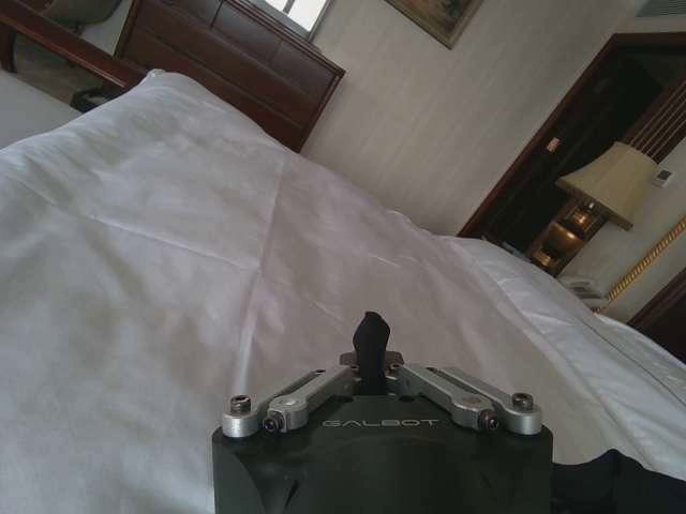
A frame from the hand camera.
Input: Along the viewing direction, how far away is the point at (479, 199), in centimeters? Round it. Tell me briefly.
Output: Relative to the camera, the point at (479, 199) sits at a depth of 345 cm.
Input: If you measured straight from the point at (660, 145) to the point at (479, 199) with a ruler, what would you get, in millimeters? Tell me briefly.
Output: Straight-line distance, the point at (660, 145) to the point at (479, 199): 1358 mm.
